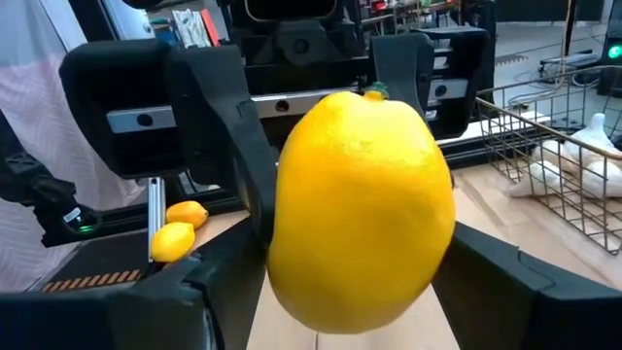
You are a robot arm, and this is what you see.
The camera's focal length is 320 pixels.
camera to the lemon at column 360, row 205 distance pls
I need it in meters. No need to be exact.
Estimated at 0.07m.
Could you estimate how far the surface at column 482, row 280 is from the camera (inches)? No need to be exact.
About 3in.
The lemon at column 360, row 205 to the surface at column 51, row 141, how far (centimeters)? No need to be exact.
Somewhere around 282cm.
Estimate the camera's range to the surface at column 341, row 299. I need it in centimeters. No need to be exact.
Somewhere near 7cm.
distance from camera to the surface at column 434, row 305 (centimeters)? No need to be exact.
Roughly 32cm from the viewpoint.
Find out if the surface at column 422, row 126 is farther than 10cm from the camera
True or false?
false
